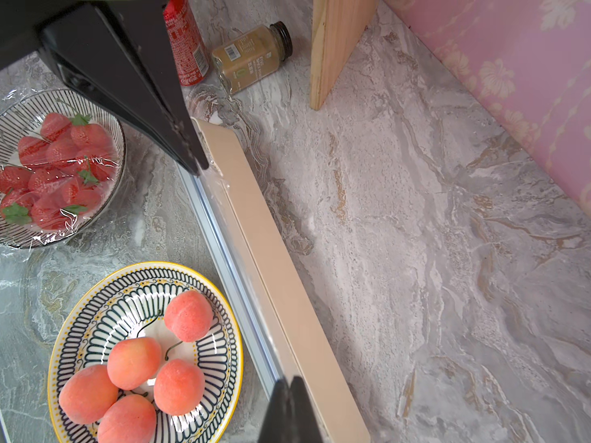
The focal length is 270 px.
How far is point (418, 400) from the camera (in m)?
0.300
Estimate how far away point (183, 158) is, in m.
0.149
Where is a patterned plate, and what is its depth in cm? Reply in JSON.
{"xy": [118, 311], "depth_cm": 32.6}
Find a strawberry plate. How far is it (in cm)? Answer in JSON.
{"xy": [45, 165], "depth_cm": 33.3}
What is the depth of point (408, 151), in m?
0.366
